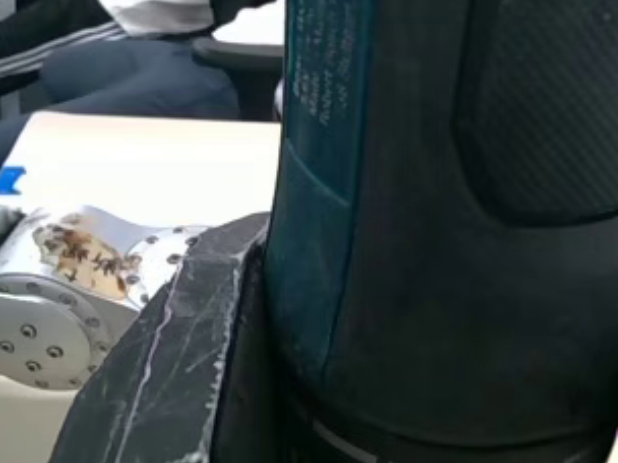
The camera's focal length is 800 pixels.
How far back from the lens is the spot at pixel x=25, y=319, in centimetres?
29.8 centimetres
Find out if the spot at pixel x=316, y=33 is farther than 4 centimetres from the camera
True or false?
true
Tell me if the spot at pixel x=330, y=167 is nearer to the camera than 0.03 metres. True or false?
false
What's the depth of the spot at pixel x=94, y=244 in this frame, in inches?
11.9 inches
